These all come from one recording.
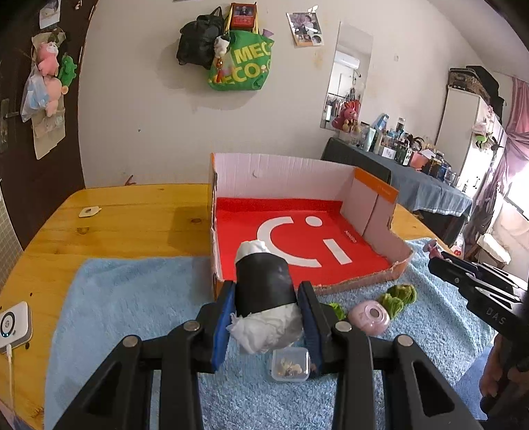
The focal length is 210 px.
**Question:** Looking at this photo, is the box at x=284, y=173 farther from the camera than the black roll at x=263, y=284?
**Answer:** Yes.

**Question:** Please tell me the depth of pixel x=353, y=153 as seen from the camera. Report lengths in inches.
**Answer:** 44.4 inches.

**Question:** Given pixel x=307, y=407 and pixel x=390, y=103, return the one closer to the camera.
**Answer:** Pixel x=307, y=407.

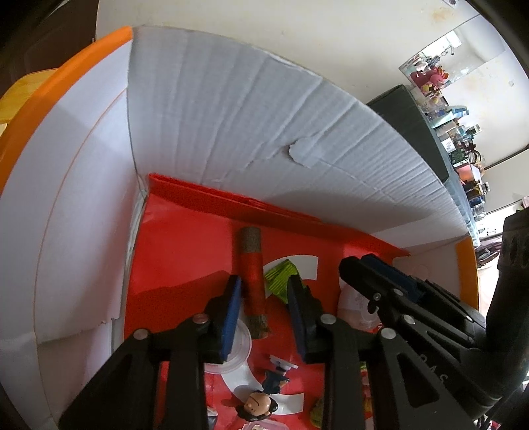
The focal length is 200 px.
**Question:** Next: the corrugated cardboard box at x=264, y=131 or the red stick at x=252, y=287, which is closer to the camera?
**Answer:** The corrugated cardboard box.

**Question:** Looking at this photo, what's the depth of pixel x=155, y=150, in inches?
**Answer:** 3.1 inches.

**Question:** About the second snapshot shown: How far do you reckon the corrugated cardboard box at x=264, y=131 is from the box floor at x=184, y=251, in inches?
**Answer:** 3.4 inches.

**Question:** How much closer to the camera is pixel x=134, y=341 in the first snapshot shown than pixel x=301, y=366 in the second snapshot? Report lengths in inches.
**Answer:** 2.9 inches.

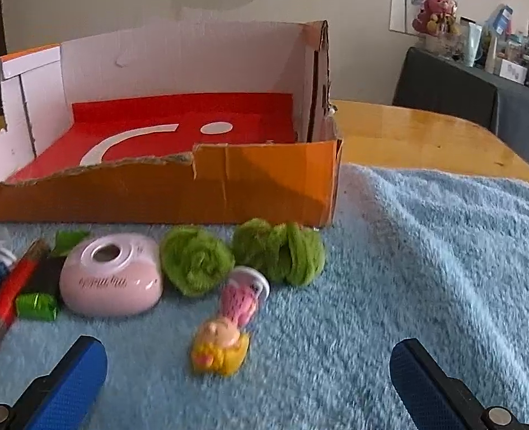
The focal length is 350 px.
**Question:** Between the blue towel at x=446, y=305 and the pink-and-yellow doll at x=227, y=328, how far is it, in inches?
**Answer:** 3.9 inches.

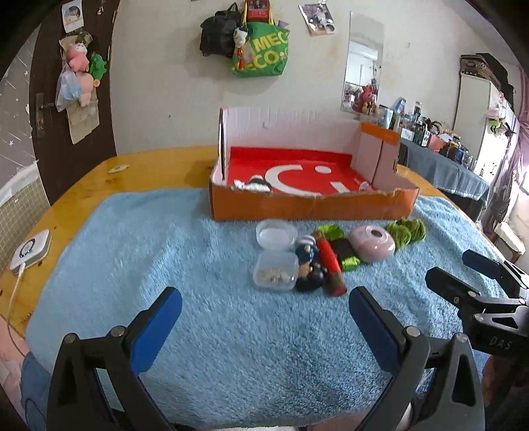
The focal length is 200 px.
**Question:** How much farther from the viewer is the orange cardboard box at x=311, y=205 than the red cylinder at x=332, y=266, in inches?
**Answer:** 1.8 inches.

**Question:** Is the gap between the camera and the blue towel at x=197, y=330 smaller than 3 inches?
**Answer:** No.

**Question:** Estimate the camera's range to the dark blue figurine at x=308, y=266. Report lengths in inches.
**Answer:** 6.2 inches.

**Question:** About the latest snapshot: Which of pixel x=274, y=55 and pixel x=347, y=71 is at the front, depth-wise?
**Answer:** Pixel x=274, y=55.

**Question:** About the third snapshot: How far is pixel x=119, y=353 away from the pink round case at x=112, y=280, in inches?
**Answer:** 1.2 inches.

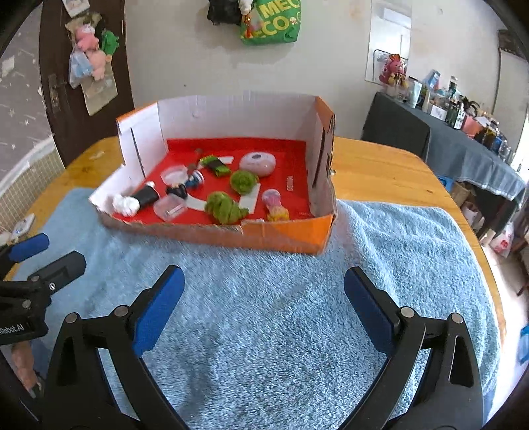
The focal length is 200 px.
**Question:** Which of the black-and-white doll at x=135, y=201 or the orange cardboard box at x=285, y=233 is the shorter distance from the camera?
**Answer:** The orange cardboard box.

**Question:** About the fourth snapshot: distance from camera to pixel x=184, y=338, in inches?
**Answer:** 4.6 inches.

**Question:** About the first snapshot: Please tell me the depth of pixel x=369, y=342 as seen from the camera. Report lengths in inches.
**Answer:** 2.3 inches.

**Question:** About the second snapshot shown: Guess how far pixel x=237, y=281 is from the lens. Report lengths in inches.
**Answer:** 4.4 inches.

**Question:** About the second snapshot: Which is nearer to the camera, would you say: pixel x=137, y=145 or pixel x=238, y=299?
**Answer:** Pixel x=137, y=145.

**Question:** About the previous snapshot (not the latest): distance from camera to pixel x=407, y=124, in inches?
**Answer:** 41.1 inches.

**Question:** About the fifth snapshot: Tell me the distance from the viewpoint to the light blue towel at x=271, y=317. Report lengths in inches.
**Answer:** 5.7 inches.

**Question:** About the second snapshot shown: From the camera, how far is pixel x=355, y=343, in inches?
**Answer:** 2.5 inches.

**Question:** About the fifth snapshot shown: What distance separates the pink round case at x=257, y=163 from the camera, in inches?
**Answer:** 10.6 inches.

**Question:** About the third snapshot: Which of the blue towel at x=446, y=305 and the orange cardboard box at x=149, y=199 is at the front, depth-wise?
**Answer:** The blue towel.

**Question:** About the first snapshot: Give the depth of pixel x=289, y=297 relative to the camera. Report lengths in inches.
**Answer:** 4.0 inches.

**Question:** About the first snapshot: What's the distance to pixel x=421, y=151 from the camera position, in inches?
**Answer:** 54.5 inches.

